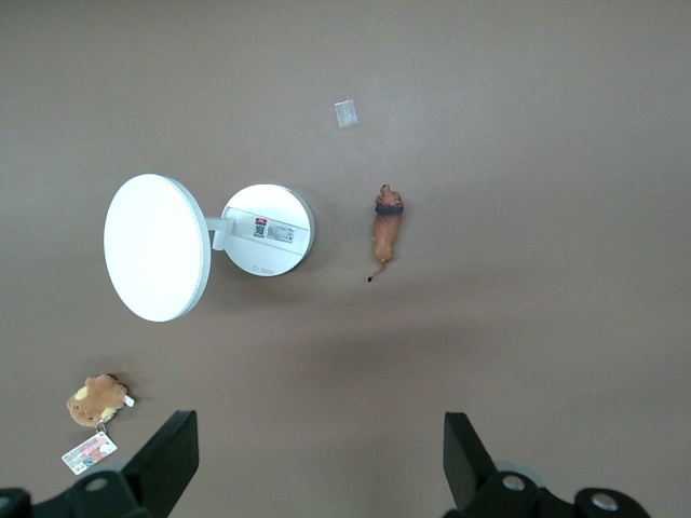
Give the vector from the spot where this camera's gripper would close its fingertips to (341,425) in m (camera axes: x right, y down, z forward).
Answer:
(0.000, 0.171, 0.437)

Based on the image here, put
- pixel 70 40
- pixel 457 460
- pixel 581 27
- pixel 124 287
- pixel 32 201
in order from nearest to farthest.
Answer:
pixel 457 460, pixel 124 287, pixel 581 27, pixel 70 40, pixel 32 201

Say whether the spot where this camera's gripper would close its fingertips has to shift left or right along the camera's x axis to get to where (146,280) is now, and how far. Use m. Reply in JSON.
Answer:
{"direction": "left", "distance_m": 0.156}

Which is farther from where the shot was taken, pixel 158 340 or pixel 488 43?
pixel 158 340

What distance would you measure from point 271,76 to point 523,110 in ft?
1.040

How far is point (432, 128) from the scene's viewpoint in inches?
20.66

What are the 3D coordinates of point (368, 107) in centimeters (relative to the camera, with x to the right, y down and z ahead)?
(2.5, -19.7, 52.6)

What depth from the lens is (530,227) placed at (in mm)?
536

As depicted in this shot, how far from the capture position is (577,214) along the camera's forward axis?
0.530 meters

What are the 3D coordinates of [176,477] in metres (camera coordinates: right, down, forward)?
(-0.055, 0.068, 0.132)

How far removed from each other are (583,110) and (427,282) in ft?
0.935

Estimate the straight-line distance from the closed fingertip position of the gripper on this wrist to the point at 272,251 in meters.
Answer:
0.388

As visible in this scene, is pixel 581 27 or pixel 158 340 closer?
pixel 581 27

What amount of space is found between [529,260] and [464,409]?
22.4cm

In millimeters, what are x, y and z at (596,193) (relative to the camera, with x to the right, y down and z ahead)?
(312, -88, 524)

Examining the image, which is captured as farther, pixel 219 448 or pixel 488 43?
pixel 219 448

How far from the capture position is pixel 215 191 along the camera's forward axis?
1.826ft

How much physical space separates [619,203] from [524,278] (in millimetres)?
149

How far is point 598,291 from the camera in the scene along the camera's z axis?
1.784 feet

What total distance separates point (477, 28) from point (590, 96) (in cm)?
16.0

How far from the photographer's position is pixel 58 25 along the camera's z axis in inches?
21.04

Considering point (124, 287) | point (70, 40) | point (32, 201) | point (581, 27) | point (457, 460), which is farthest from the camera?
point (32, 201)

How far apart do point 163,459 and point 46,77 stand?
2.048ft

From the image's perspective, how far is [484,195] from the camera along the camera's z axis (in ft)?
1.752

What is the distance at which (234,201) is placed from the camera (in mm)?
524

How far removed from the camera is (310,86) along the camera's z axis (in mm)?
526

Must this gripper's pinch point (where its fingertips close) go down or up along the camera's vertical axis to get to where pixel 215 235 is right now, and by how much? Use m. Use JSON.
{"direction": "up", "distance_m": 0.094}
